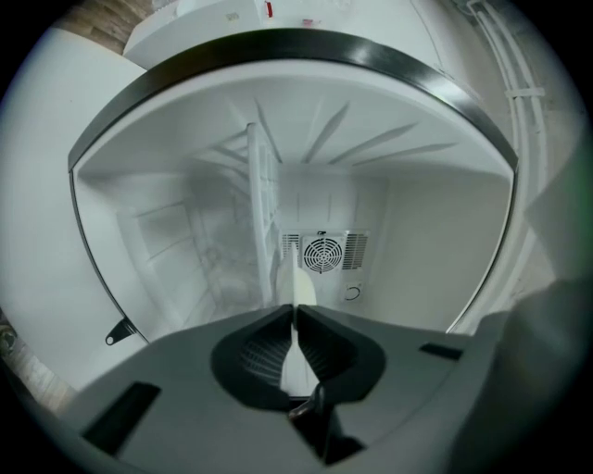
Point (x=232, y=303) — depth?
[1] 96.8cm
[2] 33.3cm
[3] 19.5cm
[4] 56.8cm
2

point (x=266, y=270) vs point (x=362, y=201), which is further away
[1] point (x=362, y=201)
[2] point (x=266, y=270)
1

Report the depth value at point (x=346, y=327).
[1] 9.8cm
[2] 6.4cm
[3] 15.0cm
[4] 23.0cm
2

How far into the scene is the fan grille @ (x=322, y=252), counting from the camera?
[1] 28.0cm
[2] 40.0cm
1

How much distance separates the camera from point (x=319, y=122)?
[1] 3.2cm
[2] 6.9cm
2

Is point (x=208, y=239) or is point (x=207, y=148) the farther one from the camera?
[1] point (x=208, y=239)
[2] point (x=207, y=148)
1

If you measured straight from point (x=232, y=303) to the fan grille @ (x=322, y=252) with a ruler, what would you get?
[1] 27.4cm
[2] 38.4cm
1

